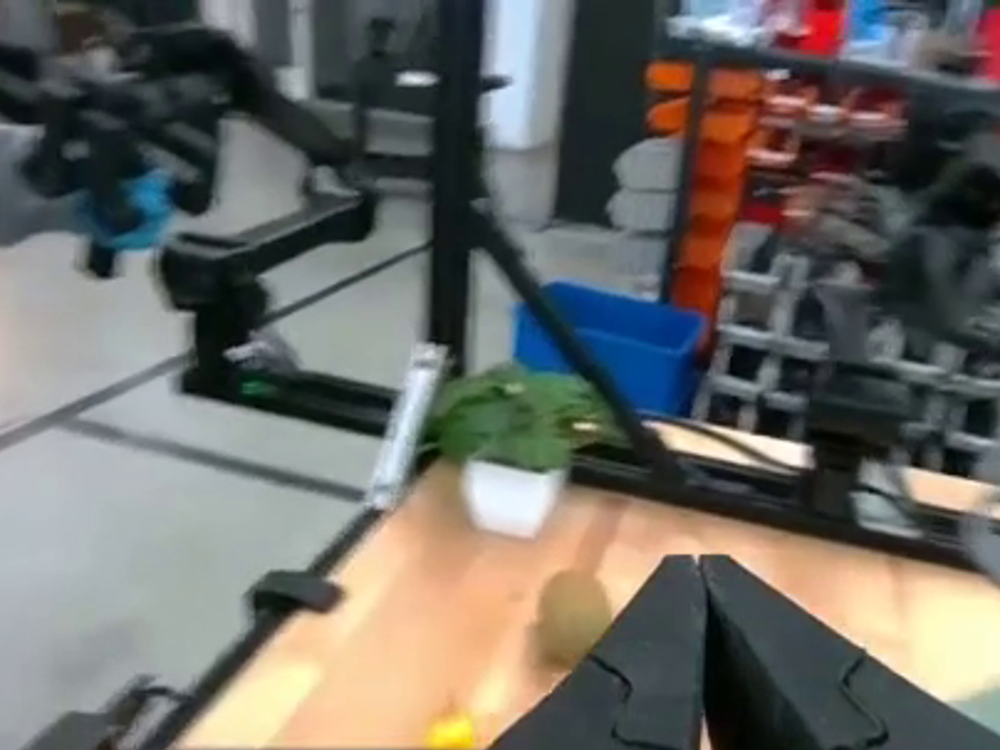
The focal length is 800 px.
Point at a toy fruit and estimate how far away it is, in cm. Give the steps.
Position in the image: (575, 607)
Edges: (537, 648), (600, 584)
Size in the image = √((600 - 537)² + (648 - 584)²) = 90 px
Actual size ≈ 5.9 cm
Depth = focal length × actual size / size in the image = 800 × 5.9 / 90 = 52.4 cm
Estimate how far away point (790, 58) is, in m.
2.238
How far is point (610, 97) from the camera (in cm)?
420.9
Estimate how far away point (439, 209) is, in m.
0.652
